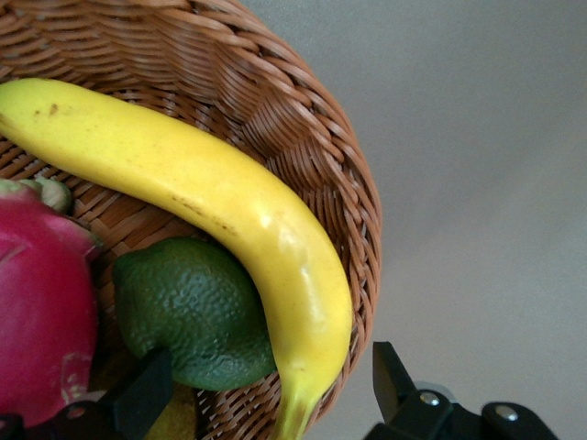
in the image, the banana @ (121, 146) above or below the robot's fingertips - above
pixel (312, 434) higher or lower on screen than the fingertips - lower
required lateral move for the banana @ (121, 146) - left
